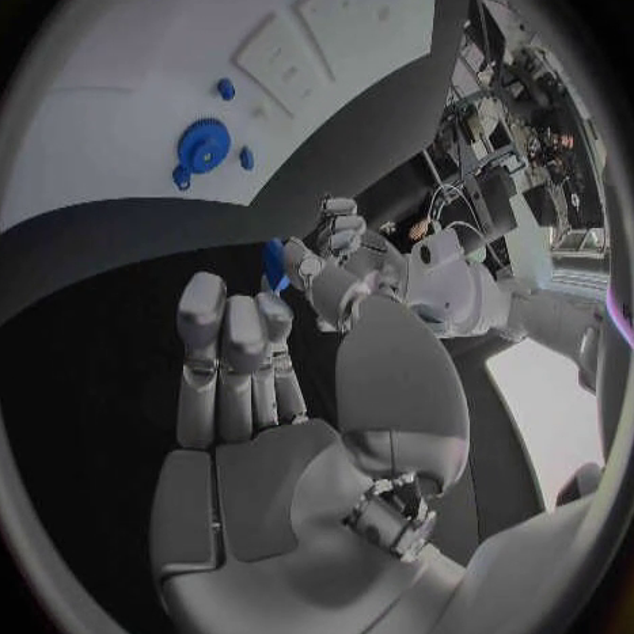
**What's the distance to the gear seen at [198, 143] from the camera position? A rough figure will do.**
130 millimeters

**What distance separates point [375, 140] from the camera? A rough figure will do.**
323 millimeters

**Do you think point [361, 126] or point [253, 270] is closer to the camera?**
point [361, 126]

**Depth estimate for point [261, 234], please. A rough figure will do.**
488 millimeters

